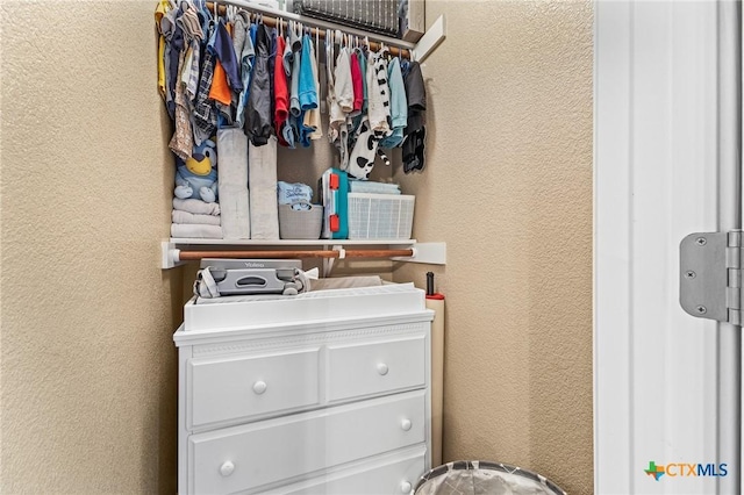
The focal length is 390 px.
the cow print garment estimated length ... 56 cm
